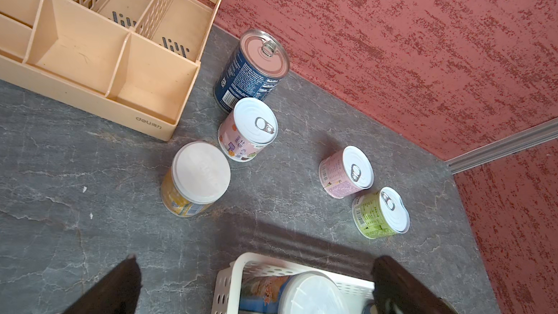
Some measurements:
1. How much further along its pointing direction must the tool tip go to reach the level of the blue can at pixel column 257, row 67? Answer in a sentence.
Looking down the gripper's axis, the fingertips are behind the blue can at pixel column 257, row 67 by 27.9 centimetres.
